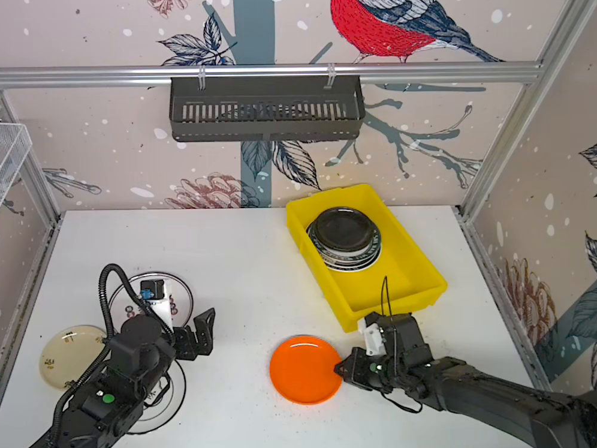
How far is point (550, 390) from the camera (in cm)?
95.2
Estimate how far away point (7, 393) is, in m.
0.911
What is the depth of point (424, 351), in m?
0.726
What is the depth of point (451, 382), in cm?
62.0
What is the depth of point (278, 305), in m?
1.049
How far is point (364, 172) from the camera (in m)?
1.210
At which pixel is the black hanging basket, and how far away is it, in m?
(205, 108), 0.972 m
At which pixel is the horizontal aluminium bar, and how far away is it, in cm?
(533, 75), 96.1 cm
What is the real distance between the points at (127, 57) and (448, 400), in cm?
90.2
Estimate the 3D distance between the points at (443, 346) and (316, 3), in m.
0.783
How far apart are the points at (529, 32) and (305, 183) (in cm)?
59.6
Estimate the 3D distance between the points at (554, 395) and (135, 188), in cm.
104.7
